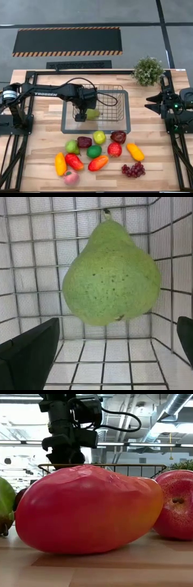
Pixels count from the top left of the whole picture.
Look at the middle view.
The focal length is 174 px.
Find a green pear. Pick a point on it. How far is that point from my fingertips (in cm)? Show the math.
Where the fingertips would meet: at (118, 325), depth ≈ 11.0 cm
Green pear: at (110, 276), depth ≈ 11.3 cm
Ahead = object depth − fingertip depth = 11.3 − 11.0 = 0.3 cm
Right of the fingertips ≈ -0.5 cm
Down from the fingertips ≈ -3.1 cm
Straight-line distance = √(ahead² + right² + down²) = √(0.3² + (-0.5)² + (-3.1)²) = 3.2 cm
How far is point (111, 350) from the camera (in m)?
0.20
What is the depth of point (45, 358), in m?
0.09
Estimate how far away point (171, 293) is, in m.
0.19
